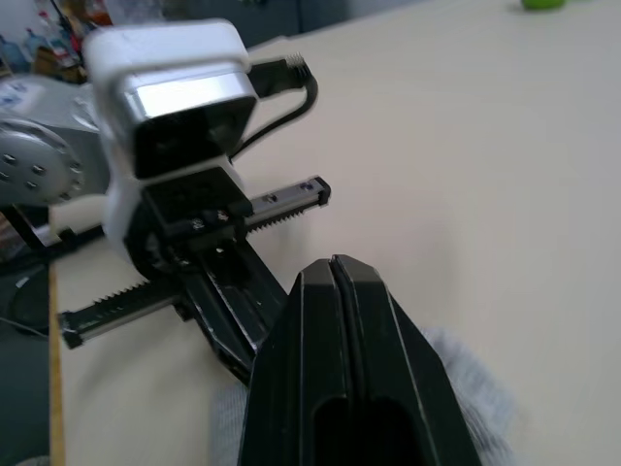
Input: From where this photo was taken, how far away is pixel [131, 152]? Use centimetres. Return JSON.
Output: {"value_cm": 11.5}
Input: Which lies at the greater depth: pixel [235, 76] or pixel [385, 355]? Return JSON.
Output: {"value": "pixel [235, 76]"}
Input: Quick one: depth of pixel [114, 237]? Use centimetres. Return JSON.
Output: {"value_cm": 15.0}
Input: Is it pixel [437, 250] or pixel [200, 252] that's farther from the camera? Return JSON.
Output: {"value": "pixel [437, 250]"}
Input: I'd like the distance from the camera to pixel [190, 299]. Use centimetres. Return JSON.
Output: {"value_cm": 12.9}
Input: Estimate how far pixel [235, 76] lies from pixel [114, 237] in the physical scene. Use centimetres. Return JSON.
Output: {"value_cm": 8.2}
Input: Estimate the real-world distance between pixel [385, 355] and pixel [200, 252]. Use centimetres. Return JSON.
Output: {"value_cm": 9.3}
